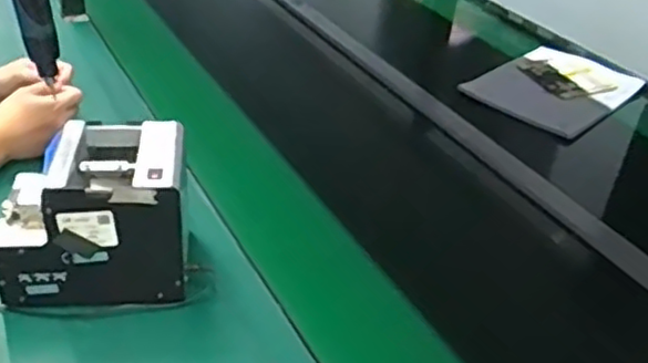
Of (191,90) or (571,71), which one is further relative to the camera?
(191,90)

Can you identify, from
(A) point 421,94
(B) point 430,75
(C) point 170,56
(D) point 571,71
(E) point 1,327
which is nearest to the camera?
(E) point 1,327

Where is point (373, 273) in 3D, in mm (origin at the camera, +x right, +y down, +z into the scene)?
(109, 203, 1561)

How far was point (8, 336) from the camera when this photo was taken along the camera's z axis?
26.91 inches

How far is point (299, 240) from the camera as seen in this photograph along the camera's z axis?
5.296 feet

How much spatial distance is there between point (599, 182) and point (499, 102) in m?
0.298

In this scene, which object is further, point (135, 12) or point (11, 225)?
point (135, 12)

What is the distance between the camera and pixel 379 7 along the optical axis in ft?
9.046

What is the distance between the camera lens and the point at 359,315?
1547 millimetres

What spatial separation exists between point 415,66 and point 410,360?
1216 millimetres

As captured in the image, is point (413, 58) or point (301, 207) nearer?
point (301, 207)

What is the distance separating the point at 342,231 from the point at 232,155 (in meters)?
0.304

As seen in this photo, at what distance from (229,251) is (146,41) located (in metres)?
0.858

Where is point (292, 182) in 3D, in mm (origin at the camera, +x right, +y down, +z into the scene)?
(-71, 1, 1623)

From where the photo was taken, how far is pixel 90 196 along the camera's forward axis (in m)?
0.650

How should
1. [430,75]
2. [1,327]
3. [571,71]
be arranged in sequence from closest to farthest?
[1,327]
[571,71]
[430,75]

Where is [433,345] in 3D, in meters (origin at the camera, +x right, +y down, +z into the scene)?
(0.227, 0.341, 1.479)

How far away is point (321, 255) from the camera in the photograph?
1601 mm

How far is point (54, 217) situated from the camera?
0.661 m

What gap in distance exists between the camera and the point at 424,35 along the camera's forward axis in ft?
8.055

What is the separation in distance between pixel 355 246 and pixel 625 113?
611 millimetres

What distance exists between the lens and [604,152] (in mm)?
1442

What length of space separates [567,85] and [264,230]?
0.727 metres
